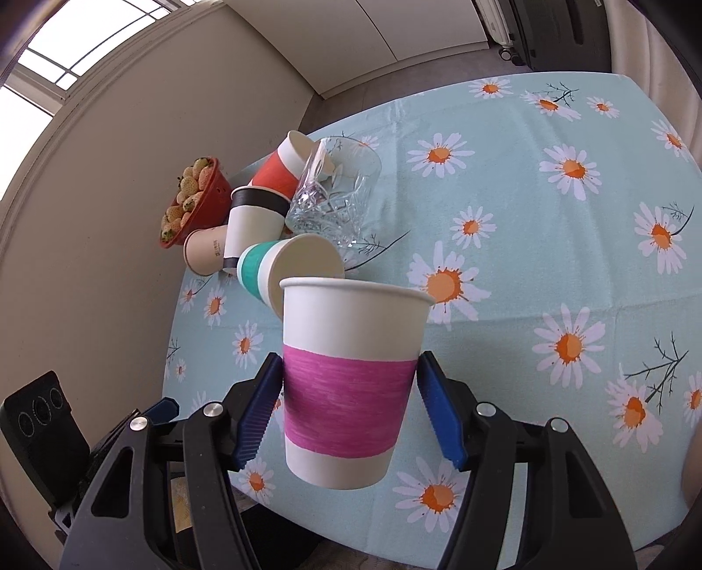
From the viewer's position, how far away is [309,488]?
190 millimetres

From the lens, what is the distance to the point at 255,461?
0.229 metres

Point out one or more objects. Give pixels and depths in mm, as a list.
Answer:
- table (548, 245): 154 mm
- upright pink-banded cup (351, 386): 93 mm

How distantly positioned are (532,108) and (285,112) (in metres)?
1.243

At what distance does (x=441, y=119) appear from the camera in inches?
9.59

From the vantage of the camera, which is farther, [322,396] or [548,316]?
[548,316]

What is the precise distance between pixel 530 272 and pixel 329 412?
16.0 cm

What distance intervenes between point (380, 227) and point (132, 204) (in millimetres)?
722

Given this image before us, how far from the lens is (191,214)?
345 mm

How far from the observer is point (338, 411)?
94 millimetres

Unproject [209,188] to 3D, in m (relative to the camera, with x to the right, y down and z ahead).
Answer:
(-0.214, -0.159, 0.355)

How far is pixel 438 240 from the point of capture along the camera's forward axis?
8.09 inches

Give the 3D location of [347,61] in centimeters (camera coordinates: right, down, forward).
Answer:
(0.1, -121.6, 103.6)

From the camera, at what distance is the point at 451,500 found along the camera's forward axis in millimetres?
133

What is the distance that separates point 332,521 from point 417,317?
0.202 metres

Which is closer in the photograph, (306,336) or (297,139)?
(306,336)

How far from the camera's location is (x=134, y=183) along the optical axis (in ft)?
1.767

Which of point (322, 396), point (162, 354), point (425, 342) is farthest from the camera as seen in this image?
point (162, 354)
